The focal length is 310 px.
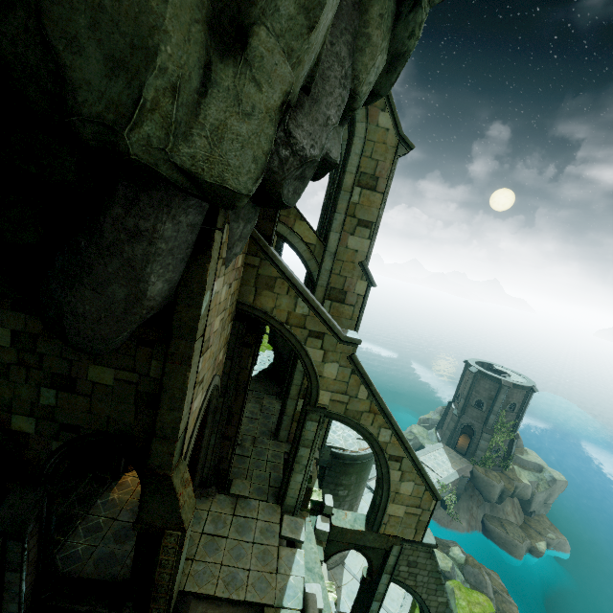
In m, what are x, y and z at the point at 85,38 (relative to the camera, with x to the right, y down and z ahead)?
(-2.63, -3.19, 3.65)

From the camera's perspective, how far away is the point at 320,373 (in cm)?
1115

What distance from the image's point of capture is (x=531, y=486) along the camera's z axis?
32.7 metres

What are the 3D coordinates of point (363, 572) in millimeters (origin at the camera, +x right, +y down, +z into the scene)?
(2512, 11714, 13508)

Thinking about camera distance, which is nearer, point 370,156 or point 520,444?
point 370,156

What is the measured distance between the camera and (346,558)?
63.9 ft

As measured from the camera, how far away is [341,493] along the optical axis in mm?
17531

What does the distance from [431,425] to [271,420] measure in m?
30.6

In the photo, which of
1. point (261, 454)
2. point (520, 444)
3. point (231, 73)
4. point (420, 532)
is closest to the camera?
point (231, 73)

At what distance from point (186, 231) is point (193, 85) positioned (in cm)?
238

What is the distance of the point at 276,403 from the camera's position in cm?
1992

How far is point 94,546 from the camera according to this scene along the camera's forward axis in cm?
938

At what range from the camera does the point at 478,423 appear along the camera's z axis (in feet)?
110

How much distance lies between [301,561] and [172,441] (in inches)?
282

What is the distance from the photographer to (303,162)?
6.53 metres

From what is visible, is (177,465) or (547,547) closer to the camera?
(177,465)

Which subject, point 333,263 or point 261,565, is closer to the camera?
point 261,565

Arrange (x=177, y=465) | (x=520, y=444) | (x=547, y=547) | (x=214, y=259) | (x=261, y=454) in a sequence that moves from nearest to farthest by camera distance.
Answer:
1. (x=214, y=259)
2. (x=177, y=465)
3. (x=261, y=454)
4. (x=547, y=547)
5. (x=520, y=444)

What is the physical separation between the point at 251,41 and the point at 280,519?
14177mm

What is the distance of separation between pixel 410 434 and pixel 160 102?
140 feet

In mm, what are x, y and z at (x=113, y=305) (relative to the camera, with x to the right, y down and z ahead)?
(-3542, -26, 5625)

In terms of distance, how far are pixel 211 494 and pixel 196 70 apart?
13.3m

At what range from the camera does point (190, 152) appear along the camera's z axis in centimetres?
443
